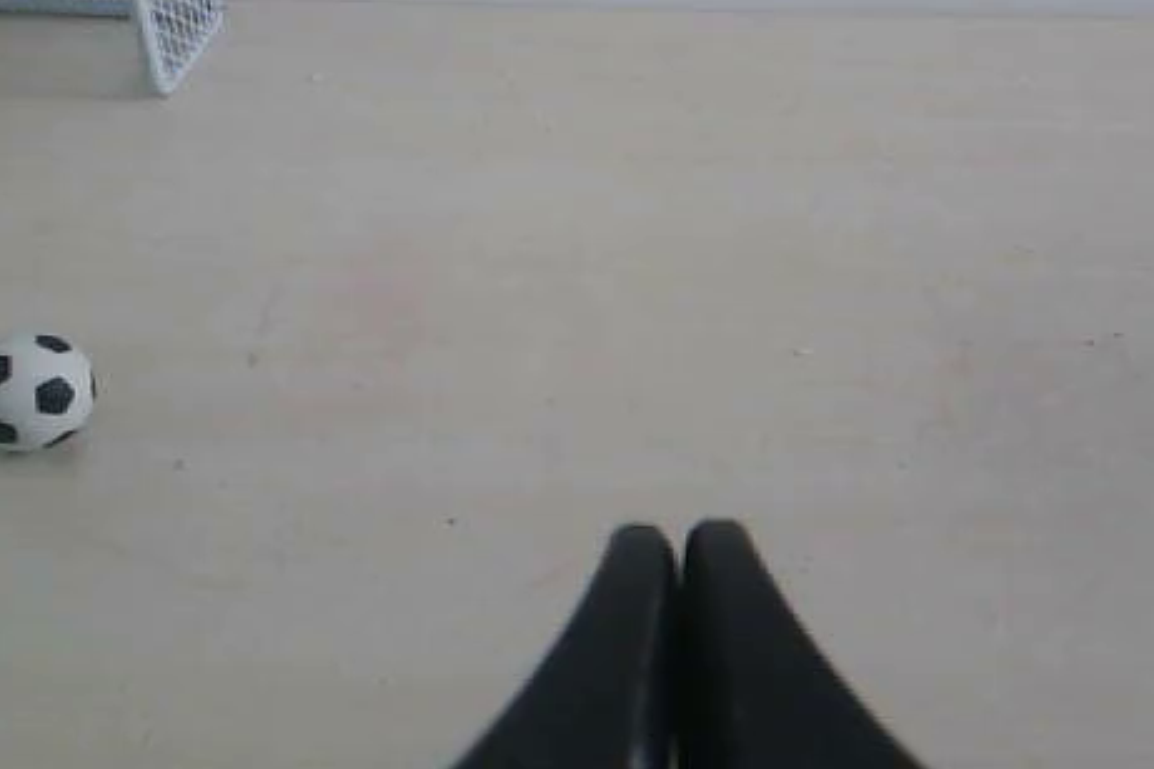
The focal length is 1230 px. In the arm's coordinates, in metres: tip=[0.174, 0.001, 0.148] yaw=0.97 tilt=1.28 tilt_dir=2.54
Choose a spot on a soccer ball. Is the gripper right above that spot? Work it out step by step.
Soccer ball: at (33, 392)
Going straight down, the gripper lands: below the picture
Error right in the picture ≈ -0.184 m
Error up in the picture ≈ 0.193 m
Picture right, in the arm's axes = (cos(yaw), sin(yaw)) = (cos(0.97), sin(0.97)) = (0.565, 0.825)
Picture up, in the arm's axes = (-sin(yaw), cos(yaw)) = (-0.825, 0.565)
Move = error right × picture right + error up × picture up = -0.184 × (0.565, 0.825) + 0.193 × (-0.825, 0.565) = (-0.263, -0.043) m
New position = tip + move = (0.174, 0.001) + (-0.263, -0.043) = (-0.089, -0.042) m
Distance to move = √((-0.263)² + (-0.043)²) = 0.266 m
Lined up (within 0.02 m)? 0.266 ≥ 0.02, so no
